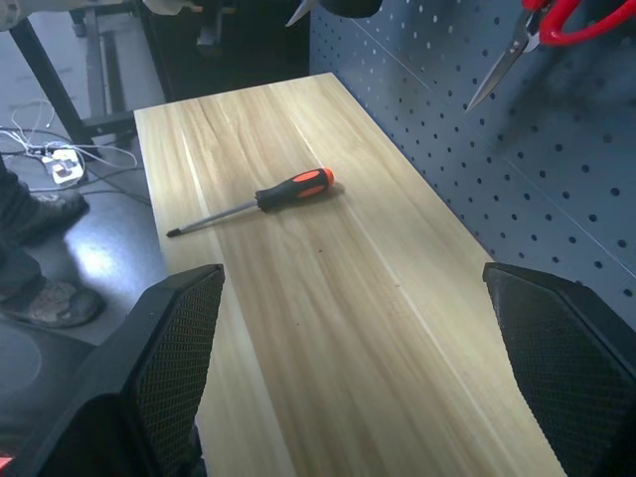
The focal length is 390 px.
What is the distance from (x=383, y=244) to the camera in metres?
0.383

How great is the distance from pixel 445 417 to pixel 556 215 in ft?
0.564

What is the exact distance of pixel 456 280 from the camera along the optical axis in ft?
1.174

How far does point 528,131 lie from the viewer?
0.294 m

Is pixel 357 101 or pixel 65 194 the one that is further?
pixel 65 194

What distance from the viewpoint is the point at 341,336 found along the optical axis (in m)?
0.321

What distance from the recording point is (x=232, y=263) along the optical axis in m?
0.365

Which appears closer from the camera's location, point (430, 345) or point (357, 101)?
point (430, 345)

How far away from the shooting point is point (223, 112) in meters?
0.527

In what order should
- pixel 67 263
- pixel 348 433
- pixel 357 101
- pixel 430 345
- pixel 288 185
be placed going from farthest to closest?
1. pixel 67 263
2. pixel 357 101
3. pixel 288 185
4. pixel 430 345
5. pixel 348 433

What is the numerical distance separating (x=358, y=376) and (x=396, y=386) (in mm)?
29

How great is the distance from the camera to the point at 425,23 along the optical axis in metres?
0.369

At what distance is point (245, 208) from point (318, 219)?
0.076m

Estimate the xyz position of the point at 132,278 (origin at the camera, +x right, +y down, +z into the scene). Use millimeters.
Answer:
(-521, 117, 1129)

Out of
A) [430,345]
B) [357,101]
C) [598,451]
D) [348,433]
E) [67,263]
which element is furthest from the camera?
[67,263]

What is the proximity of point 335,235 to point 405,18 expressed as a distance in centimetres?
23.2

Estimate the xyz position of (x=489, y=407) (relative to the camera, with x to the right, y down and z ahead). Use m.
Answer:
(0.131, 0.126, 0.289)

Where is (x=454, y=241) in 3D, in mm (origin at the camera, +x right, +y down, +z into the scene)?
(140, 4, 387)

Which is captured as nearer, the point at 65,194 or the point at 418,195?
the point at 418,195

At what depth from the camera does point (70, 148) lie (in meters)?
1.380

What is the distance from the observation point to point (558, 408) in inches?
2.88

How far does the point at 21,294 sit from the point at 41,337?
85.3 cm

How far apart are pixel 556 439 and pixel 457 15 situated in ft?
1.143
